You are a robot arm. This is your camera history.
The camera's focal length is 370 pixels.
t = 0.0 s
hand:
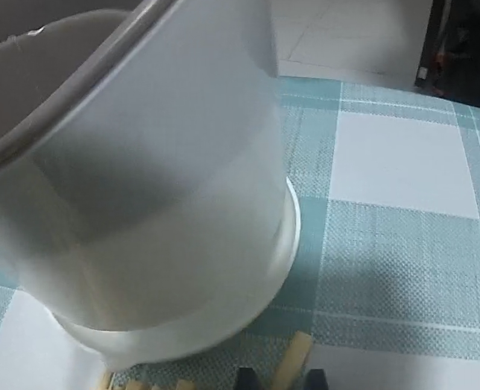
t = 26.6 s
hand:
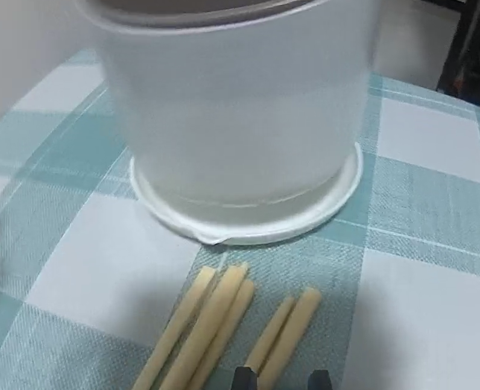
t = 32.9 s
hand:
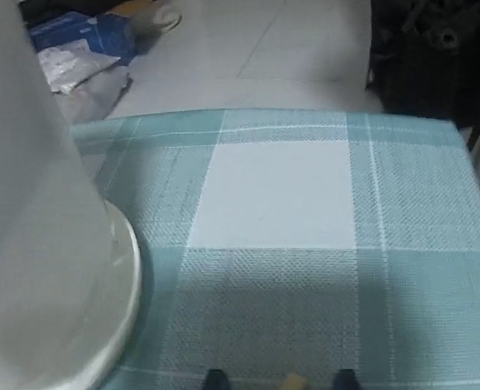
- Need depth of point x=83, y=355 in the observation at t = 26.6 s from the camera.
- ~13.5 centimetres
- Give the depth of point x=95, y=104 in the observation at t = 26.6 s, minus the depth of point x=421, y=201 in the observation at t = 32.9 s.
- 10.5 centimetres
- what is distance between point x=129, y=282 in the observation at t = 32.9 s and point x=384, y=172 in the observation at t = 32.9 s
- ~13.1 centimetres
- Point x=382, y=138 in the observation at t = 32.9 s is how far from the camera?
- ~19.9 centimetres
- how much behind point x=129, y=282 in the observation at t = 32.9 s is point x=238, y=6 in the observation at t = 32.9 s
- ~150.6 centimetres
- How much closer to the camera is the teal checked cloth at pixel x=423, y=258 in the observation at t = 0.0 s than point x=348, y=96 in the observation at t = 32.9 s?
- 84.0 centimetres
